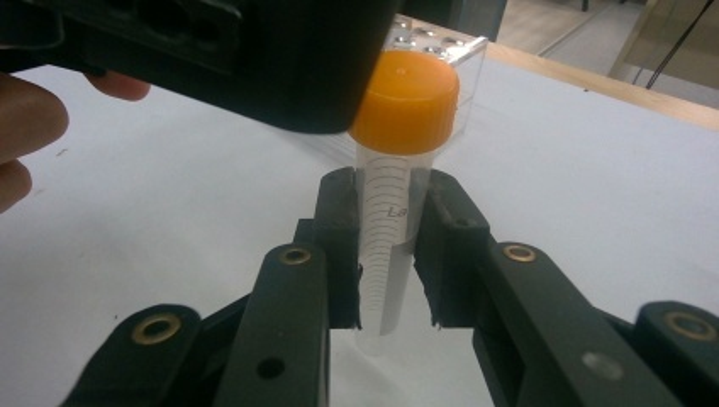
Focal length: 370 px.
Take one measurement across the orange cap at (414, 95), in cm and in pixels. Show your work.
True size ≈ 2.1 cm
Edges: (392, 154), (431, 54)
Size in pixels = √((431 - 392)² + (154 - 54)²) = 107 px
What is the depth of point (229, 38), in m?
0.05
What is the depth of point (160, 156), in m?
0.26
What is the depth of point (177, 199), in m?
0.23
